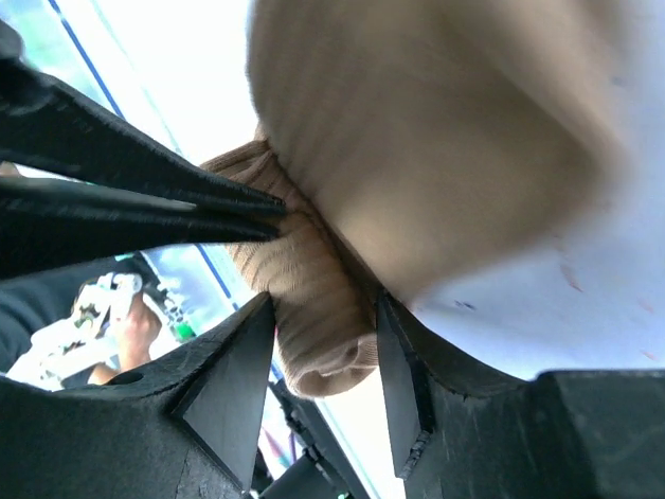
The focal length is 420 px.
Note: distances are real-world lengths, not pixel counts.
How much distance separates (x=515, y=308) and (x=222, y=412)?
7.3 cm

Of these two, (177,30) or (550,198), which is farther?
(177,30)

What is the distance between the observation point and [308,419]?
1.100ft

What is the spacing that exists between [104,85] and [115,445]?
1.046 feet

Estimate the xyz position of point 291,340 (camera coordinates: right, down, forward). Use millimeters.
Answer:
(-13, 30, 136)

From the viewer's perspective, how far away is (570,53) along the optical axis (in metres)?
0.06

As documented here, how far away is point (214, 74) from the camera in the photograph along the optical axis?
0.538ft

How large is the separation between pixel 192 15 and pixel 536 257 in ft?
0.48

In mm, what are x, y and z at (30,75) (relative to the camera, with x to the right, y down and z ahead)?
(-50, -29, 70)

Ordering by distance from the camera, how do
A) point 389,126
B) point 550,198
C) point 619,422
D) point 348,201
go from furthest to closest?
point 348,201 → point 389,126 → point 550,198 → point 619,422

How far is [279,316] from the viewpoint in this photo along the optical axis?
5.52 inches

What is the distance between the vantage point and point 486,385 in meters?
0.07

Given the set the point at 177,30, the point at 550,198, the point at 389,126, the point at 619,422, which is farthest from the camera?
the point at 177,30

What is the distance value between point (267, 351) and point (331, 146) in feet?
0.22

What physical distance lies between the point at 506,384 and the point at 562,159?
4.1 cm

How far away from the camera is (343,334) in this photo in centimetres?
13.4

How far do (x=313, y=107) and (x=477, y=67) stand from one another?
54 millimetres

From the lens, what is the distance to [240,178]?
0.468 ft

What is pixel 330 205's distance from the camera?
0.14 metres

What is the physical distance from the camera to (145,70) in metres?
0.23

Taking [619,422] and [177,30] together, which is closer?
[619,422]

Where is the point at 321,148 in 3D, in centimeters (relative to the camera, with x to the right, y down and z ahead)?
(-0.3, -3.1, 12.7)

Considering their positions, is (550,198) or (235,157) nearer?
(550,198)
